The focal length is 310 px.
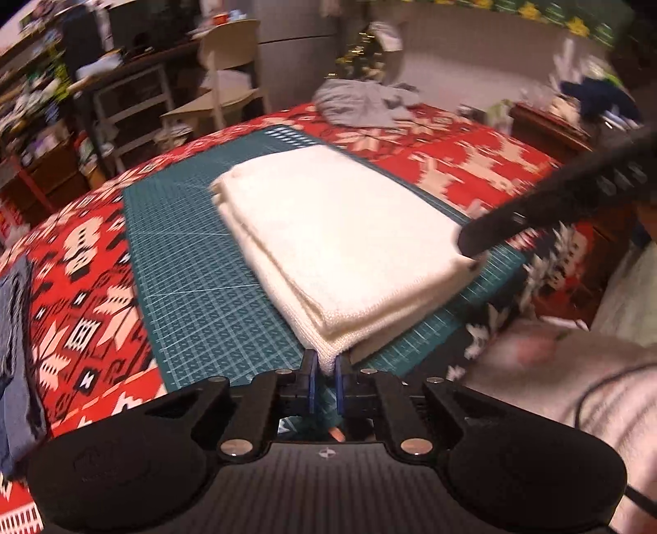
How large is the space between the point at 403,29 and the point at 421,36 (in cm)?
12.0

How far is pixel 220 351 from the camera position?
0.643 feet

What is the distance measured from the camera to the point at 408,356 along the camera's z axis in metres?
0.188

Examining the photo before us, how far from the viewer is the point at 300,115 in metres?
0.526

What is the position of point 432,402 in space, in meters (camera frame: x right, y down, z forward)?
(0.031, 0.035, 0.084)

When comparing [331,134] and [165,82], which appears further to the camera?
[165,82]

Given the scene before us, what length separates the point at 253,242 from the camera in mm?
211

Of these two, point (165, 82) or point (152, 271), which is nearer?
point (152, 271)

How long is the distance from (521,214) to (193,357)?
0.216 metres

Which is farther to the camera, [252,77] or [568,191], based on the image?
[252,77]

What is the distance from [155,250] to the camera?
0.273 metres

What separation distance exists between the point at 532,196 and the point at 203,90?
176.3cm

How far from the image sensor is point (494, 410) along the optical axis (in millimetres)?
73

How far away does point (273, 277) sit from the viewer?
192mm

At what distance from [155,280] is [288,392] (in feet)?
0.675

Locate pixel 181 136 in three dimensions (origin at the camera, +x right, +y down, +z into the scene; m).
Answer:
(-0.825, -0.849, 1.433)

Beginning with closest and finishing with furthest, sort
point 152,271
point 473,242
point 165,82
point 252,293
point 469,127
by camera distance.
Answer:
1. point 473,242
2. point 252,293
3. point 152,271
4. point 469,127
5. point 165,82

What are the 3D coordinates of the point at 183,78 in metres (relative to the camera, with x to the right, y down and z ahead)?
(-0.842, -1.219, 1.329)

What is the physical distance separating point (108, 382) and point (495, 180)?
45.6cm

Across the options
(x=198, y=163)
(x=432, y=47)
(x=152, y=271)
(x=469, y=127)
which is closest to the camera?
(x=152, y=271)

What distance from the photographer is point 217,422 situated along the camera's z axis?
0.076m

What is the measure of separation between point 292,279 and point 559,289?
1.827 ft

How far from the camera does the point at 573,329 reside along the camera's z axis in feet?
0.696
